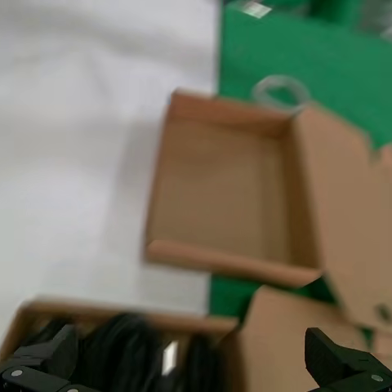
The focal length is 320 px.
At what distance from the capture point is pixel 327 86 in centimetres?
63.8

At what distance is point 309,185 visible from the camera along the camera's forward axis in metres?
0.41

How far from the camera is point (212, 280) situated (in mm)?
359

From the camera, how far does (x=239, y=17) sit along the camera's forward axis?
71.3 centimetres

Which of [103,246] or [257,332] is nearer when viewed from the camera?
[257,332]

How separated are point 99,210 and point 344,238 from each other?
29.6 centimetres

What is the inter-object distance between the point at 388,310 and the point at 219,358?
0.673ft

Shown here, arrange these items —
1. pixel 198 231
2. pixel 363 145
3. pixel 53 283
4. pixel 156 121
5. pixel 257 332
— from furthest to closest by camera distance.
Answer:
pixel 363 145 > pixel 156 121 > pixel 198 231 > pixel 53 283 > pixel 257 332

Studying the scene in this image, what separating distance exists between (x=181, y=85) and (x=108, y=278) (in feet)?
1.15

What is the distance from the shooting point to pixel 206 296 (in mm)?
348

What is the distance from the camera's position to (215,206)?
1.356 feet

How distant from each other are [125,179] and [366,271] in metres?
0.31

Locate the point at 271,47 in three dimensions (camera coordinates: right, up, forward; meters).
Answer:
(0.156, 0.309, 0.675)

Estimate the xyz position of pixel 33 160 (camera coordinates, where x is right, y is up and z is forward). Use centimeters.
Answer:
(-20.5, 4.5, 38.9)

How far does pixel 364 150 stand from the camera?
0.53 m

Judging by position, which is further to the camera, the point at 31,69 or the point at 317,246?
the point at 31,69

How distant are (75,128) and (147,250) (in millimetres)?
219

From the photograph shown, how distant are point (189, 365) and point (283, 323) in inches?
3.80

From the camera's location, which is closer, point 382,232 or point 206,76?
point 382,232

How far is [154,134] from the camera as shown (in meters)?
0.46

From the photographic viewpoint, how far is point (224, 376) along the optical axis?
0.29 meters

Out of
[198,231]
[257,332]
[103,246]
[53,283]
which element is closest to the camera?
[257,332]

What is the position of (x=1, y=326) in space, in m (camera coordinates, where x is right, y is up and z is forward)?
(-0.181, -0.122, 0.282)
